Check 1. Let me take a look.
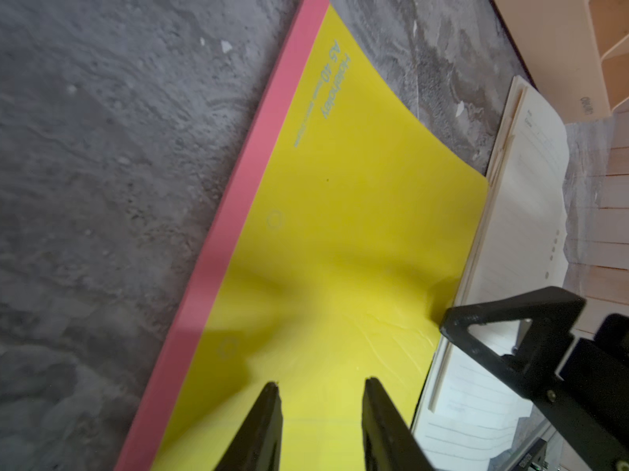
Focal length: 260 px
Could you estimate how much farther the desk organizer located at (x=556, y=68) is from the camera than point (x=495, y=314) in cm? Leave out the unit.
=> 7.2
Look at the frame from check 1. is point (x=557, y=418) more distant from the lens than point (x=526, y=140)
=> No.
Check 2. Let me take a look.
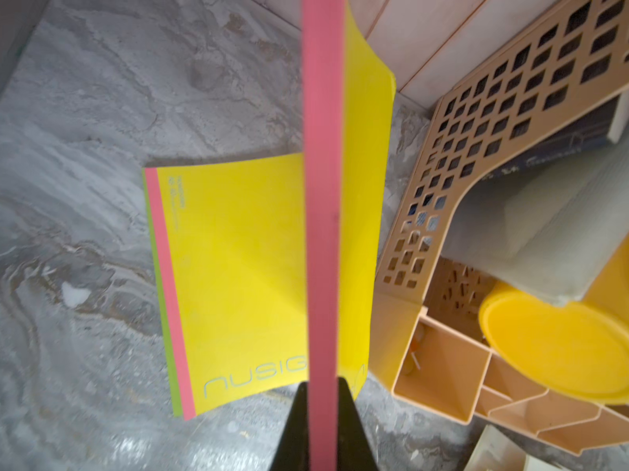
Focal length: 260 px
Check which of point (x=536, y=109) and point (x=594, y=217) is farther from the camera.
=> point (x=536, y=109)
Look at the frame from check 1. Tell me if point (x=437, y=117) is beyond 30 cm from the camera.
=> No.
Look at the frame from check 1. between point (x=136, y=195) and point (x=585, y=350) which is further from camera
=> point (x=585, y=350)
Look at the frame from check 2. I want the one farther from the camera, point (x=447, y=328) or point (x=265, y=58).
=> point (x=265, y=58)
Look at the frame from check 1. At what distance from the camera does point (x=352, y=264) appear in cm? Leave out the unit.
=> 12.9
